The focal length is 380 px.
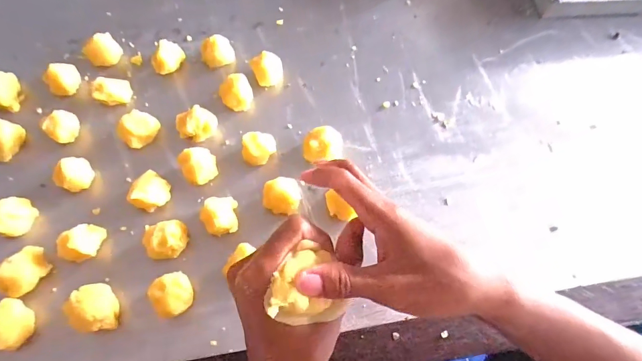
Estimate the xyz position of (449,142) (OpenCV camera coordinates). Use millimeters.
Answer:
(132, -39, 390)

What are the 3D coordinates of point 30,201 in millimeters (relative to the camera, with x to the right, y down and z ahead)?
(-261, 19, 340)

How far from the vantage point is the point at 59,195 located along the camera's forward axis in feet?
1.147

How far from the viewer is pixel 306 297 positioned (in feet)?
0.715

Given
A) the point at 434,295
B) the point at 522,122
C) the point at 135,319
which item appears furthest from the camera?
the point at 522,122

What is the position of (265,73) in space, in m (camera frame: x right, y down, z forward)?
(-0.059, -0.113, 0.398)

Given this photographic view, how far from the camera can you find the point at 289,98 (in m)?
0.408

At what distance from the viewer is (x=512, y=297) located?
212mm

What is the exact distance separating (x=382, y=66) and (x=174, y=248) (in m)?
0.289

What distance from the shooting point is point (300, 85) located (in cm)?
41.2

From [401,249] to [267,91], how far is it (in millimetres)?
256

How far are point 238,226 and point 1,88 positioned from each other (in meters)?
0.274

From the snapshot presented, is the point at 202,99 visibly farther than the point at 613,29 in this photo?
No

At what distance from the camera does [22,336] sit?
28.8 cm

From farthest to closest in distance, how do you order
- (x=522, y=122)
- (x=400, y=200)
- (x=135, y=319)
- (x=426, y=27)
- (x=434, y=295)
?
(x=426, y=27) > (x=522, y=122) > (x=400, y=200) > (x=135, y=319) > (x=434, y=295)

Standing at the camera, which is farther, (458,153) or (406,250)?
(458,153)

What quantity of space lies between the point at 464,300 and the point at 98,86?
37.9cm

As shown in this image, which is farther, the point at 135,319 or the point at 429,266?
the point at 135,319

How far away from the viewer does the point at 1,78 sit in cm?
37.3

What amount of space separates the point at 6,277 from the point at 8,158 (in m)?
0.132

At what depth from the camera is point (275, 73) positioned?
0.404 metres

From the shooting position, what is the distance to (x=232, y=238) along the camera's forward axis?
0.341m

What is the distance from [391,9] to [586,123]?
0.830ft
